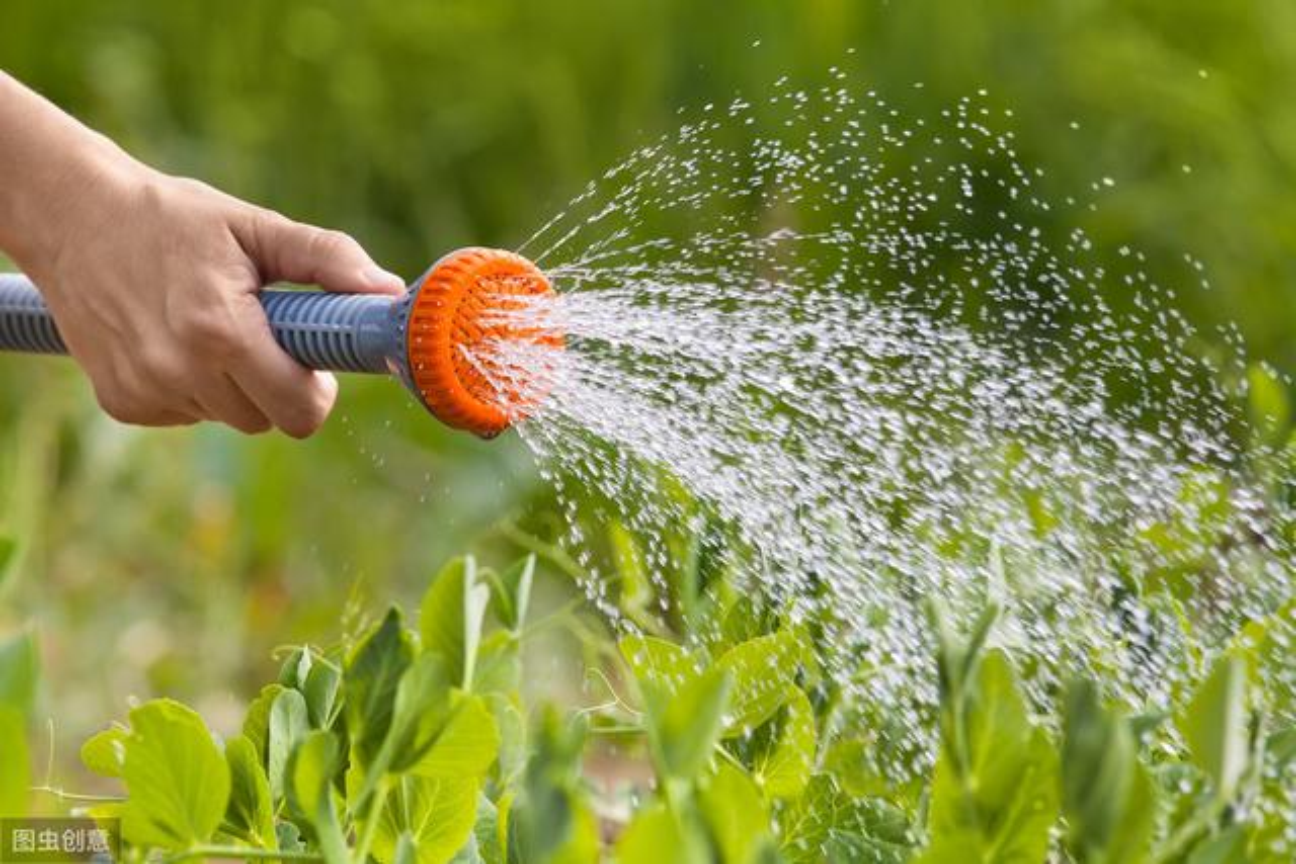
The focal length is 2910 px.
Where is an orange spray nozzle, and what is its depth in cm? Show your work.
Position in the image: (470, 336)
Opposite edges: (472, 432), (478, 247)
Size in pixels = √((478 - 472)² + (432 - 247)²) = 185 px
True size ≈ 7.8 cm
Depth = focal length · true size / size in pixels = 2910 · 7.8 / 185 = 122.7 cm
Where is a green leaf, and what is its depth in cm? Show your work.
Position in the image: (375, 684)
Opposite edges: (361, 759), (393, 608)
Size in pixels = √((393 - 361)² + (759 - 608)²) = 154 px
True size ≈ 4.8 cm
Depth = focal length · true size / size in pixels = 2910 · 4.8 / 154 = 90.7 cm
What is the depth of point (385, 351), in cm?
123.9
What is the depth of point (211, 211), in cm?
132.5
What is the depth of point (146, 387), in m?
1.376
